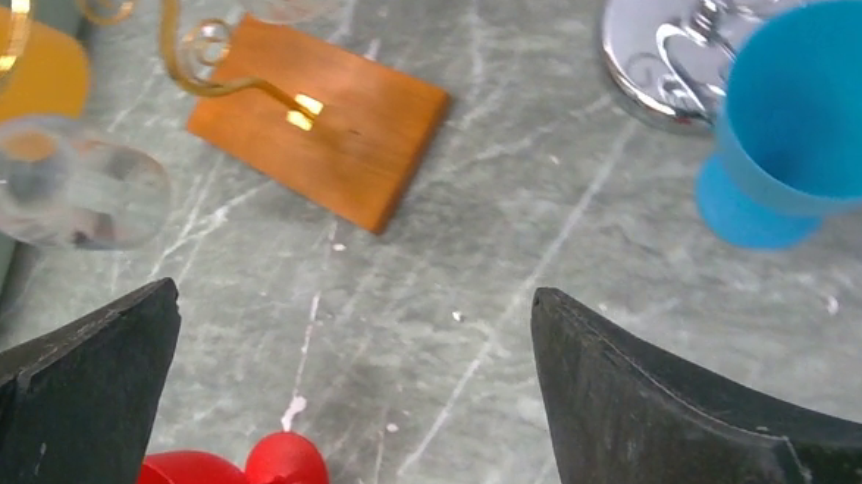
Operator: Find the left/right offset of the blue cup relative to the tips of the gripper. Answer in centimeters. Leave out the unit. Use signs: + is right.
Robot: 22.6
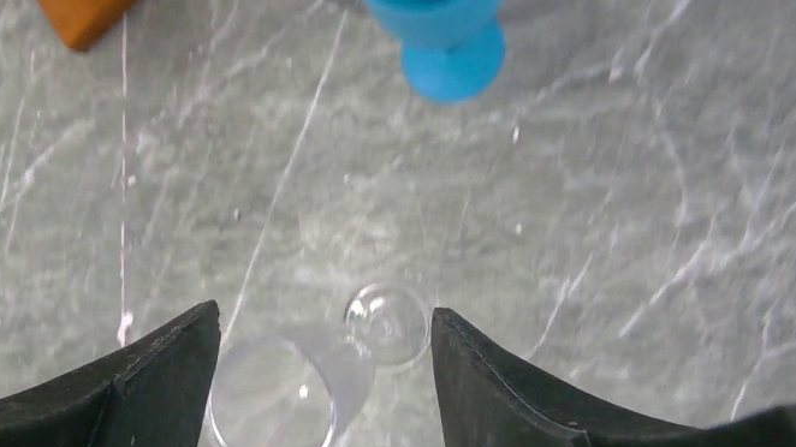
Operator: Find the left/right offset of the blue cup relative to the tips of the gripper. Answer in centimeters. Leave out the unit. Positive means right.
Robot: 4.7
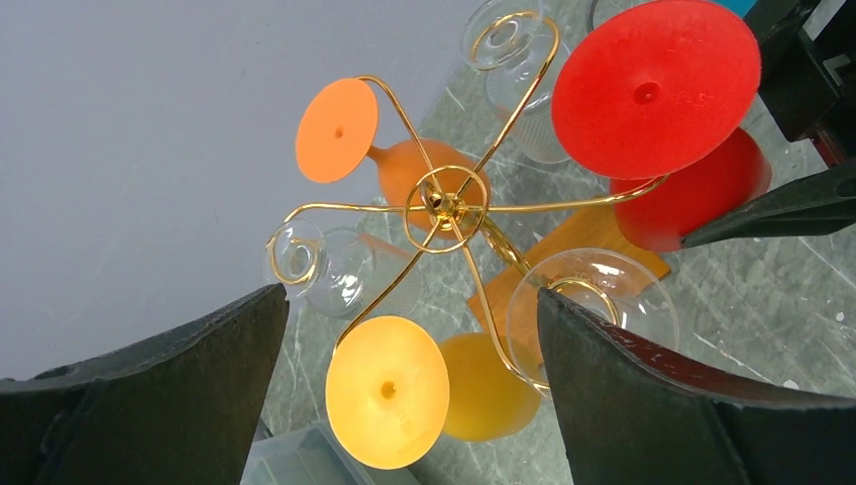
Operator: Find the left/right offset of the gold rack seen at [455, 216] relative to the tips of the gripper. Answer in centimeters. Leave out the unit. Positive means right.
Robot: 2.3
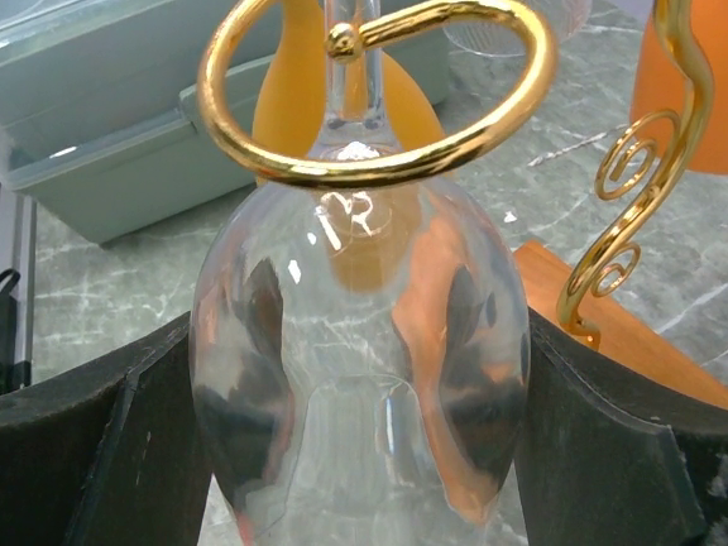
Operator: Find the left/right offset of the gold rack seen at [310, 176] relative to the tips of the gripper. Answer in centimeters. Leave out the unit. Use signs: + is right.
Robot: -0.4
